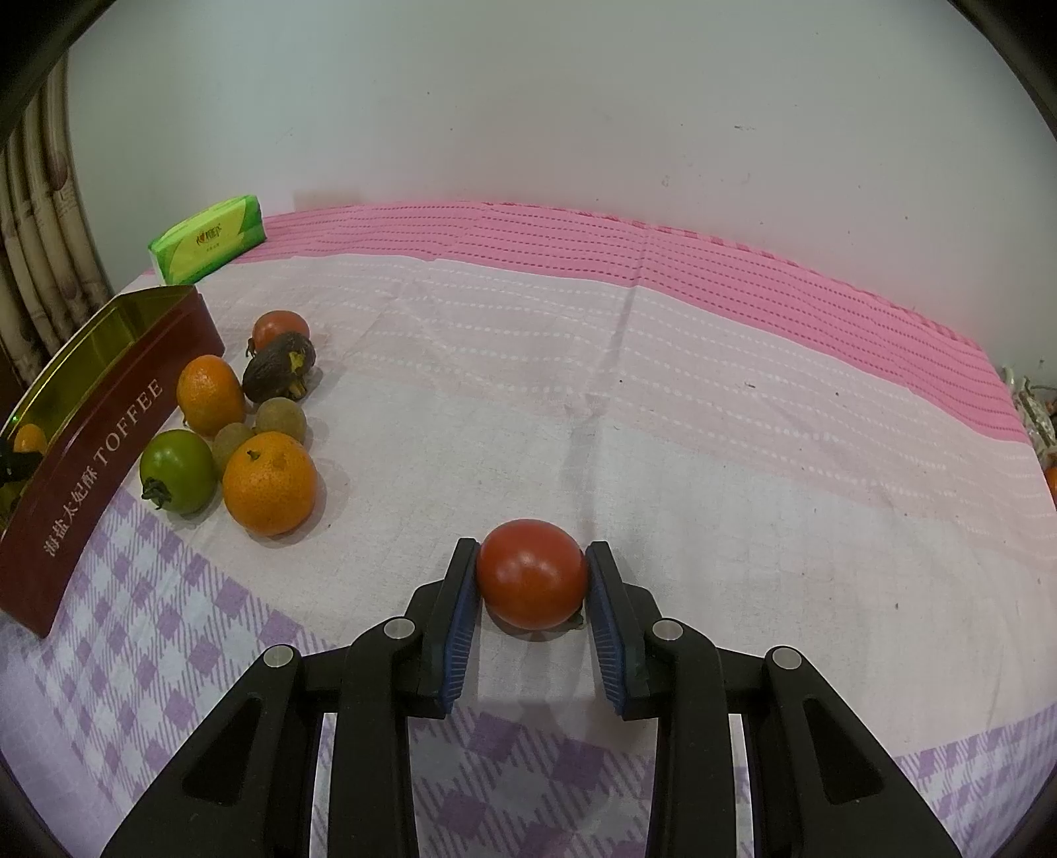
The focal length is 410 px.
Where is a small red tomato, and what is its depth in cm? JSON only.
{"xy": [530, 564], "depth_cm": 10.0}
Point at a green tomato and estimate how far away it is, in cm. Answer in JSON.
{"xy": [189, 462], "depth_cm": 12.0}
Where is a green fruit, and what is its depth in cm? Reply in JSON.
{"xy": [277, 415], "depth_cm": 14.4}
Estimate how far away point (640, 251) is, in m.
0.290
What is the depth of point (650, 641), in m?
0.076
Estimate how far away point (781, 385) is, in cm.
19.3
